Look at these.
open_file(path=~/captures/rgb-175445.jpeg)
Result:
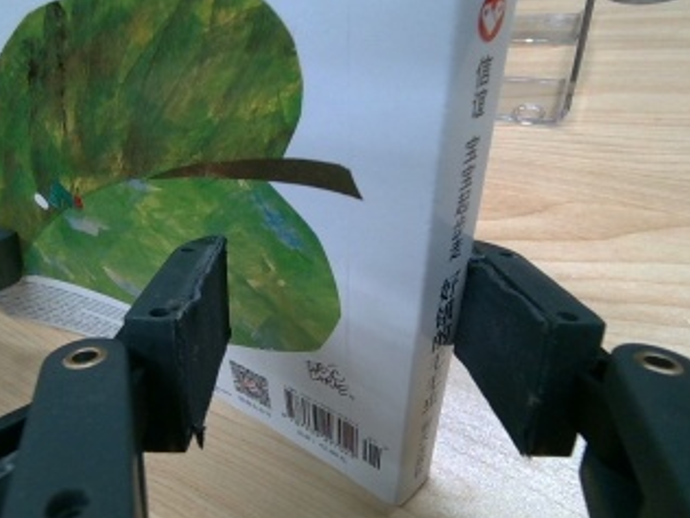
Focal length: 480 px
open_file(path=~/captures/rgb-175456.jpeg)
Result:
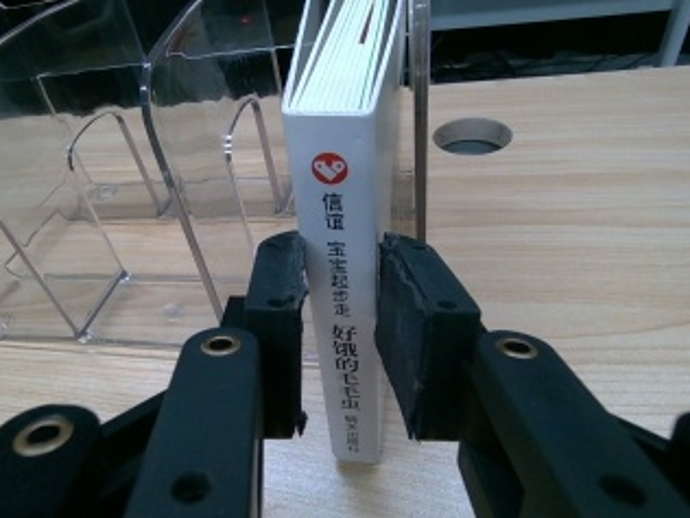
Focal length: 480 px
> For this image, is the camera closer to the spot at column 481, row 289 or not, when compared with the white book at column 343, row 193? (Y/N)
N
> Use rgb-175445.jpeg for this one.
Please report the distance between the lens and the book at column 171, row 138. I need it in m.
Approximately 0.090 m
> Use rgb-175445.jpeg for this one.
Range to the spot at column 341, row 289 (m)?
Approximately 0.086 m
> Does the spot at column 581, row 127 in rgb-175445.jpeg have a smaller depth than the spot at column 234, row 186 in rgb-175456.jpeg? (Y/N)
N
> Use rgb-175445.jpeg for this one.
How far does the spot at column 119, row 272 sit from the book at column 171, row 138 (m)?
Approximately 0.070 m
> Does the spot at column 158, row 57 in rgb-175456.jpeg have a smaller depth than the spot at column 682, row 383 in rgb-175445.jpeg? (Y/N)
N
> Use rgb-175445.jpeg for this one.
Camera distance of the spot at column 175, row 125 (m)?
Approximately 0.088 m
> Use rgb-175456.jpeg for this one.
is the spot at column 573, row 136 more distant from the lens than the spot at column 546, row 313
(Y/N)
Y
